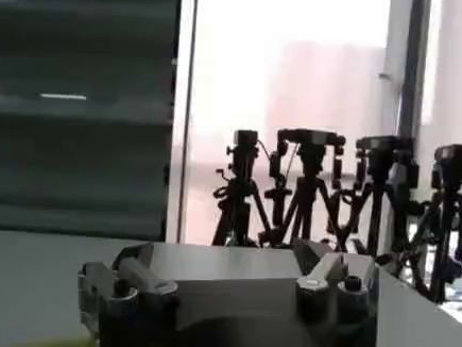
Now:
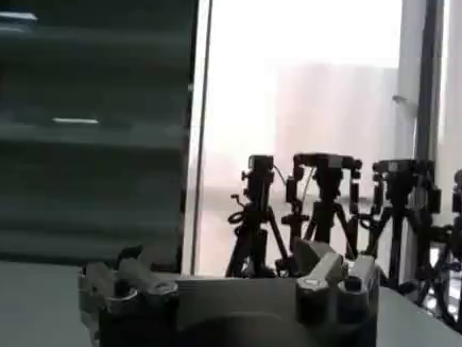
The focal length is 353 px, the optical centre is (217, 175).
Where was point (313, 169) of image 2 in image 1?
[297, 145]
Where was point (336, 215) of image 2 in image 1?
[318, 190]
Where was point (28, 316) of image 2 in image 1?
[10, 278]
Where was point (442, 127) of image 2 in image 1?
[425, 105]
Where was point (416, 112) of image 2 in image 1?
[401, 90]
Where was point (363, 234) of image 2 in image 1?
[345, 209]
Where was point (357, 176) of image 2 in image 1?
[340, 152]
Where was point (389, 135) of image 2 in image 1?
[374, 112]
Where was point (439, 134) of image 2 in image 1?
[422, 112]
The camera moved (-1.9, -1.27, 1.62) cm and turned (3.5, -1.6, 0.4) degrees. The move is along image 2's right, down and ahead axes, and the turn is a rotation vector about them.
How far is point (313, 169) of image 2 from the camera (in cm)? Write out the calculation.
In image 1: (297, 145)
Lens distortion: small
With the camera's turn undone = (297, 145) rotated by (-3.5, 1.6, -0.4) degrees = (307, 166)
Disparity in x = 307 − 313 = -6 px, too small to triangulate
Depth ≈ 130.8 cm
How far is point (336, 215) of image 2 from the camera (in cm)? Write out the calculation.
In image 1: (318, 190)
Lens distortion: small
With the camera's turn undone = (318, 190) rotated by (-3.5, 1.6, -0.4) degrees = (329, 211)
Disparity in x = 329 − 336 = -7 px, too small to triangulate
Depth ≈ 130.0 cm
